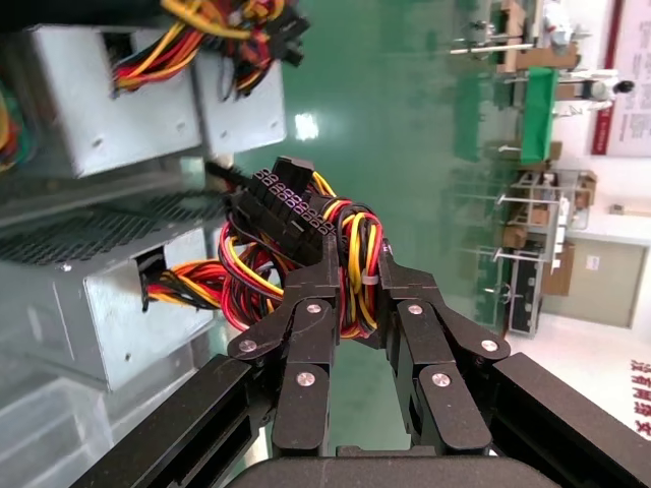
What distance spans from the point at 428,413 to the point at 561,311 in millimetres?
5482

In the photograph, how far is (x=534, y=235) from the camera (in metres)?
4.33

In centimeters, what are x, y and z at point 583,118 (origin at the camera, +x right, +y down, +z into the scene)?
(257.9, -125.8, 441.7)

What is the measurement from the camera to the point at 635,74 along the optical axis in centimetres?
414.7

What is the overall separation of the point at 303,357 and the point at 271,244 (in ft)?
0.29

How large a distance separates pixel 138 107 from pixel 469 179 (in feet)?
11.21

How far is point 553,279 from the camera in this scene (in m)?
4.64

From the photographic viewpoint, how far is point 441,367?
0.307 ft

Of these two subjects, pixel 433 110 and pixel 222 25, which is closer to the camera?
pixel 222 25

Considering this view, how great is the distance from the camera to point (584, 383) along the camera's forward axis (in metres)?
4.23

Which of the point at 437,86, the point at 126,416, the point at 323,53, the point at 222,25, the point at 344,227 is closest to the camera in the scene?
the point at 344,227

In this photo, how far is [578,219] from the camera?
438.5 centimetres

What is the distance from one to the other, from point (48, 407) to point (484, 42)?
3671 millimetres

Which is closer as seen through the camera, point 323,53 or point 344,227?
point 344,227

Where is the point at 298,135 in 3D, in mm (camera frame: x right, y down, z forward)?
(-101, -405, 1664)

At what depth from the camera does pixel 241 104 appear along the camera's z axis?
28.6 cm

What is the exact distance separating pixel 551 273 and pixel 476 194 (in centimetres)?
165.1

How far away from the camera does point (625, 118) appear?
4.28 meters

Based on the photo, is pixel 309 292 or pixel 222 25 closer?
pixel 309 292

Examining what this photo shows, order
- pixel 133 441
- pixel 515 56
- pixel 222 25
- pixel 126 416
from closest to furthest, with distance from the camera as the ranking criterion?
pixel 133 441 → pixel 222 25 → pixel 126 416 → pixel 515 56

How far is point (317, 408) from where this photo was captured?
0.08 m

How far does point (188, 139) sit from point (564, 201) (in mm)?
4238

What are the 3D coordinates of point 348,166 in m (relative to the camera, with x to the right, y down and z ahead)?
(0.102, -0.347, 1.988)
